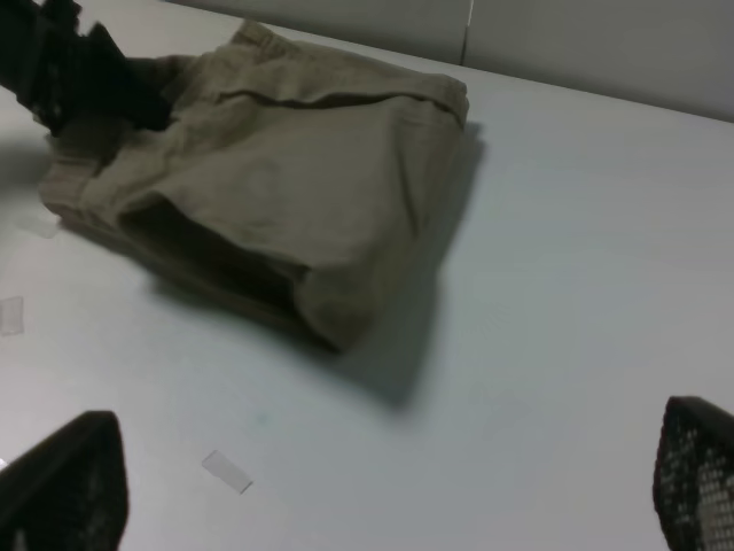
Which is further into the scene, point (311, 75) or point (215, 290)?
point (311, 75)
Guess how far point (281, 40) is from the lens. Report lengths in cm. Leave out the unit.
57.5
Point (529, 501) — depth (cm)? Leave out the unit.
38.5
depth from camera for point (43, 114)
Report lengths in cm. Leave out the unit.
46.9
